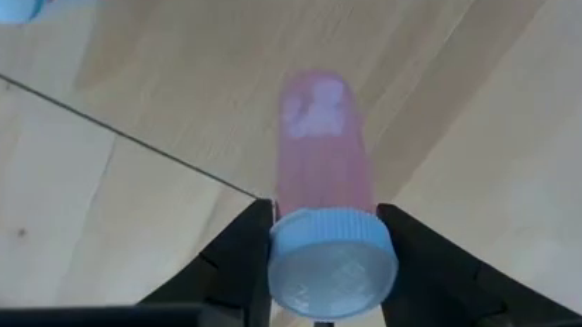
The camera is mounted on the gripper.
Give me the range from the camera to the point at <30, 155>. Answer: Depth: 247 mm.
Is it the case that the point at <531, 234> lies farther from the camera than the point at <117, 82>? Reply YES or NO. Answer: YES
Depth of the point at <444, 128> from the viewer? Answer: 220 mm from the camera.
